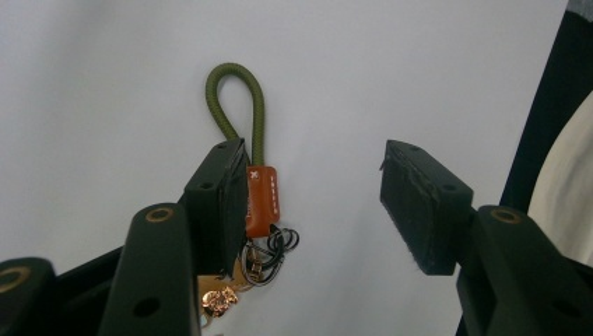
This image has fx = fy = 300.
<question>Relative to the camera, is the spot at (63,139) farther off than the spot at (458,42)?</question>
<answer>No.</answer>
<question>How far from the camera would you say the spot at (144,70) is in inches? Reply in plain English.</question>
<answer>7.2 inches or so.</answer>
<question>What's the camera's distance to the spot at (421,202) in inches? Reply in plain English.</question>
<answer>Maybe 3.4 inches.</answer>
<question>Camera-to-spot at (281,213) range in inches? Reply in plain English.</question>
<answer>7.3 inches, roughly.</answer>
